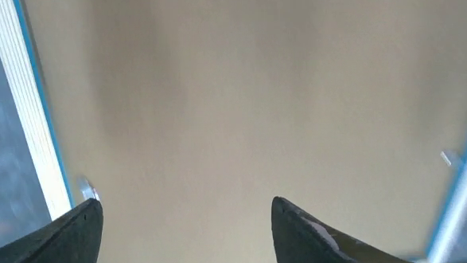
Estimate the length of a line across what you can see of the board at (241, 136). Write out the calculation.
True span ≈ 30.9 cm
Opposite edges: (58, 136), (465, 136)
Span in pixels = 465 - 58 = 407 px
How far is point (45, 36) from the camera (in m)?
0.193
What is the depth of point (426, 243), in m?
0.335
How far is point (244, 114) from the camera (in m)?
0.235
